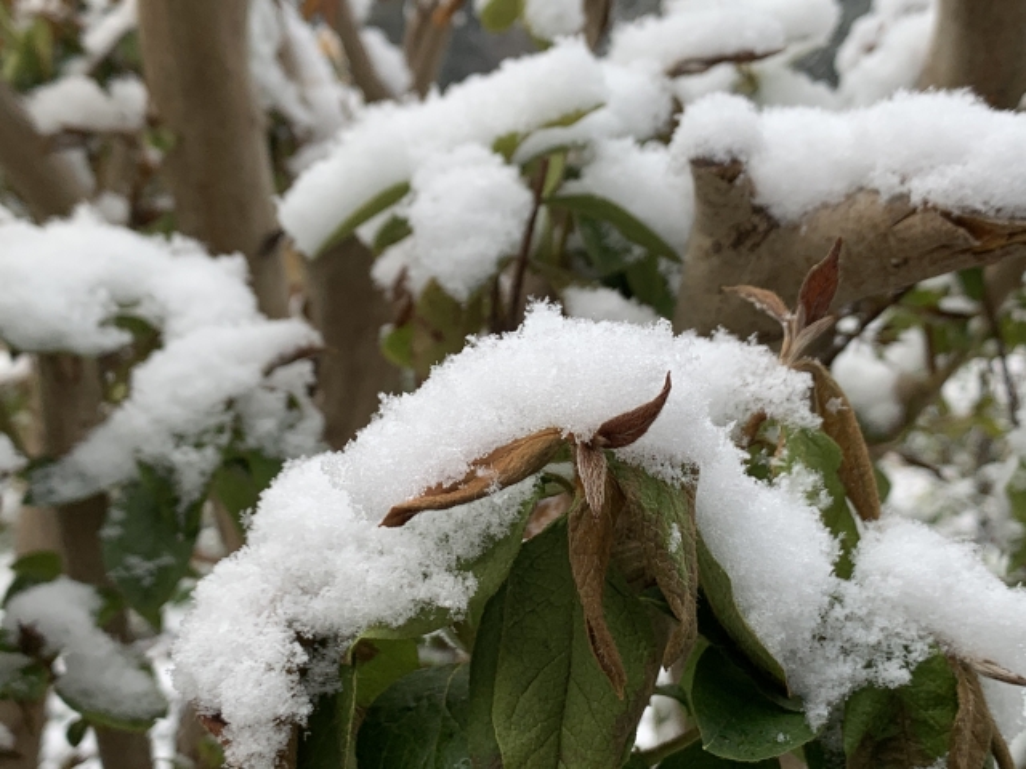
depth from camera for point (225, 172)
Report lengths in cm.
55.5 cm
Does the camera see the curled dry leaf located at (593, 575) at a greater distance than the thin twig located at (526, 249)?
no
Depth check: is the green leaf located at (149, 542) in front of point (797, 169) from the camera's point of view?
no
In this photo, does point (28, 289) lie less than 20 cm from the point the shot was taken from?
no
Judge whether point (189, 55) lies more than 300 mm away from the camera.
yes
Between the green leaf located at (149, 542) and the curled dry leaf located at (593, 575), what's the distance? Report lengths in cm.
23.9 cm
